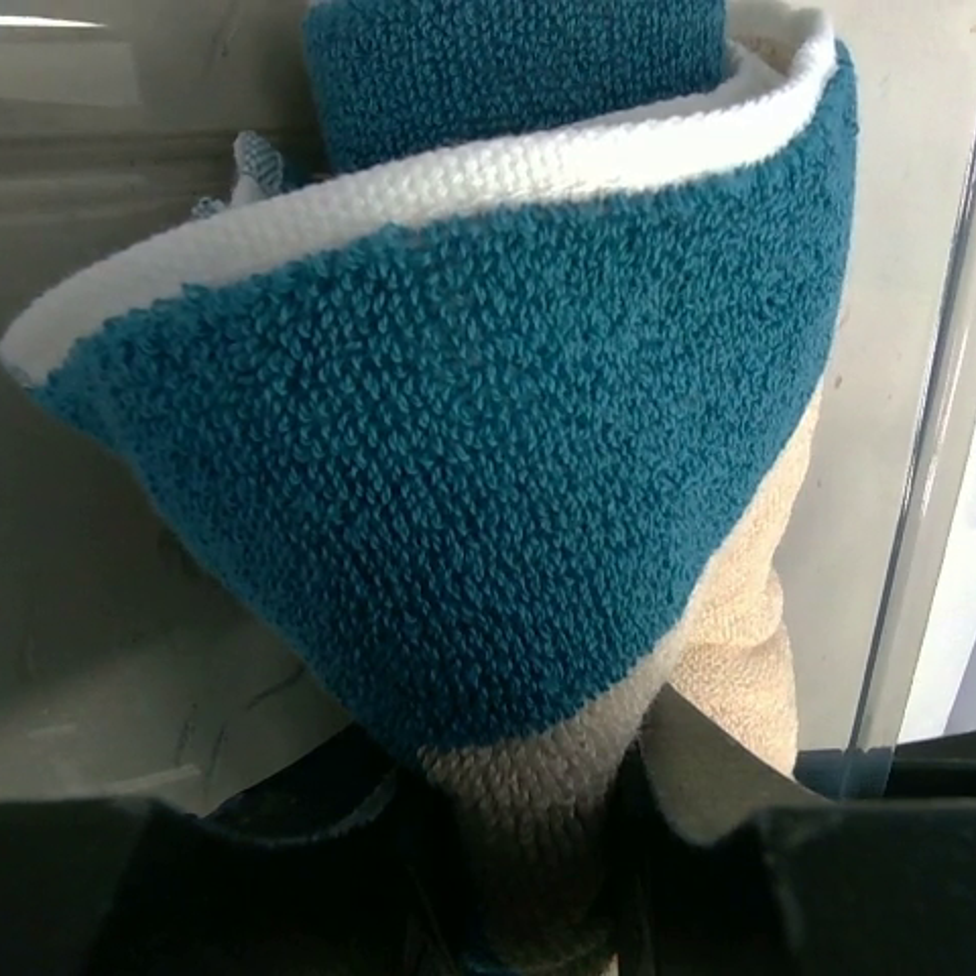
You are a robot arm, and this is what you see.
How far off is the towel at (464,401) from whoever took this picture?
64 millimeters.
